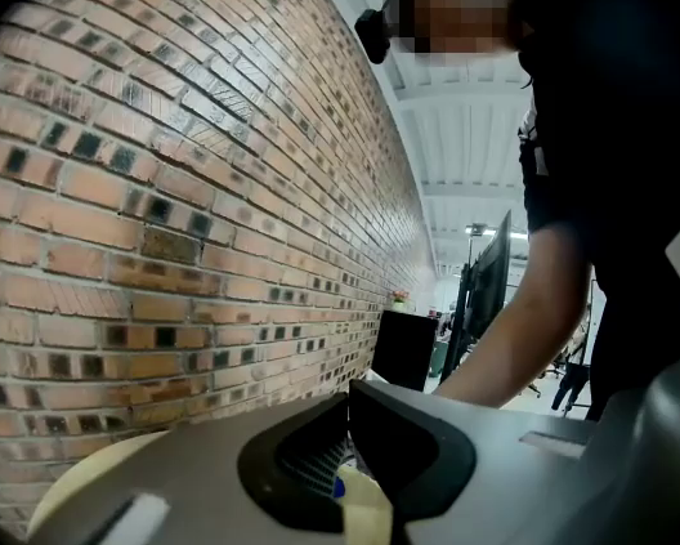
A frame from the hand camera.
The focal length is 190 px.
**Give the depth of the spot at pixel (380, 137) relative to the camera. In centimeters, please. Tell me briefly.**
The camera sees the spot at pixel (380, 137) at a depth of 113.2 centimeters.

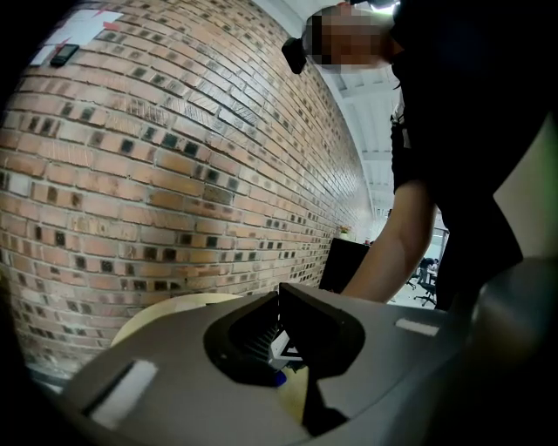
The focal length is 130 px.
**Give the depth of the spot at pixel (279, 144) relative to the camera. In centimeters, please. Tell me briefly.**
The camera sees the spot at pixel (279, 144) at a depth of 64.0 centimeters.

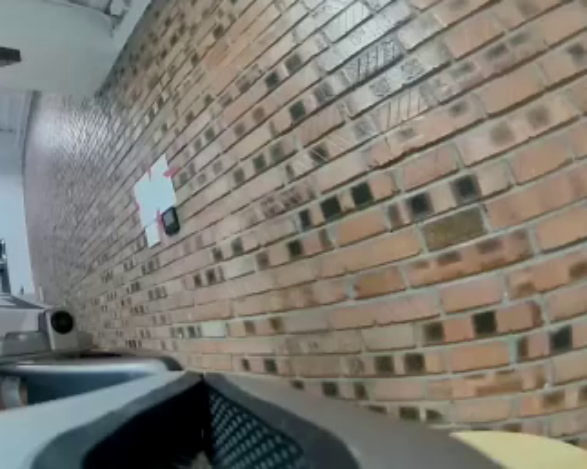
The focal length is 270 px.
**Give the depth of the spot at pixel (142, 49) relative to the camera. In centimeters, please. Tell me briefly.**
The camera sees the spot at pixel (142, 49) at a depth of 102.7 centimeters.

